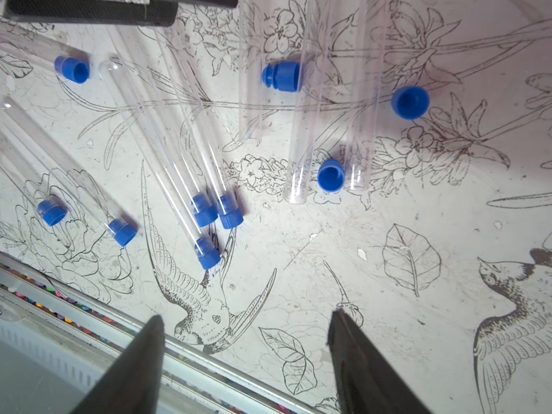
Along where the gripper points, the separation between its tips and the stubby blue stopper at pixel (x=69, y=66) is 147 mm.
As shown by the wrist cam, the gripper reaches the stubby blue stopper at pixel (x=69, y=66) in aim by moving up.
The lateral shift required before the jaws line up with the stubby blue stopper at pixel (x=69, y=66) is 130 mm to the left.
